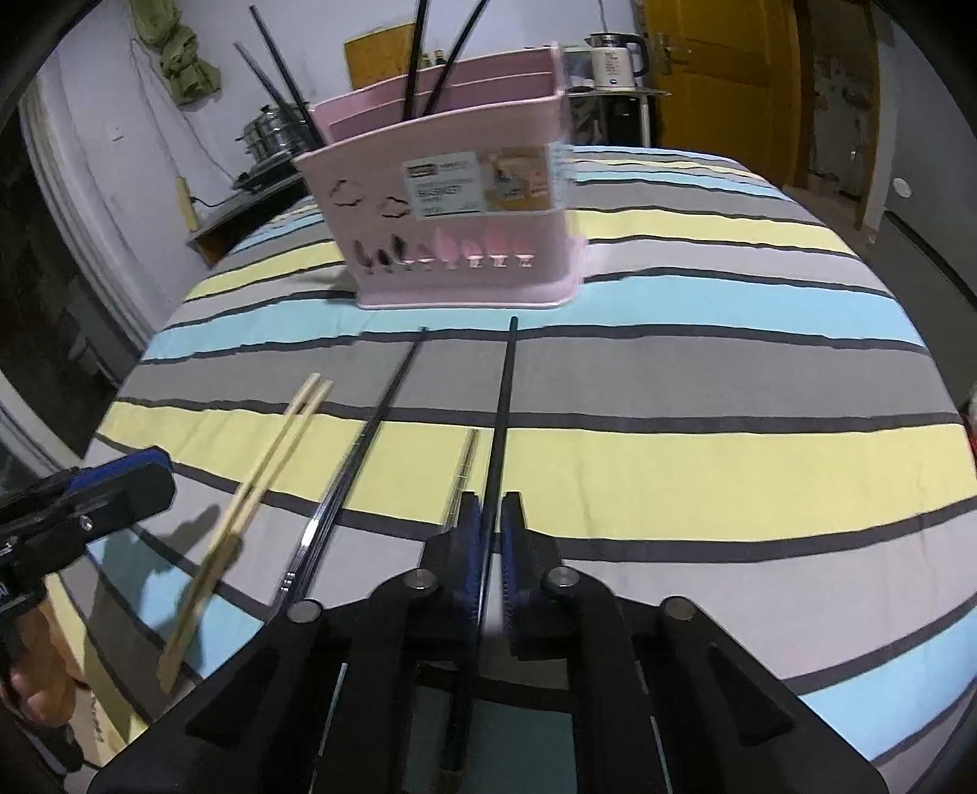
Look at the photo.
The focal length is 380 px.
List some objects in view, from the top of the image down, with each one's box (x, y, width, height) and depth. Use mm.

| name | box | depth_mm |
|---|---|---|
| pink plastic utensil holder | [295, 47, 289, 261] | 116 |
| metal pot | [237, 106, 69, 57] | 905 |
| wooden chopstick | [158, 374, 175, 318] | 150 |

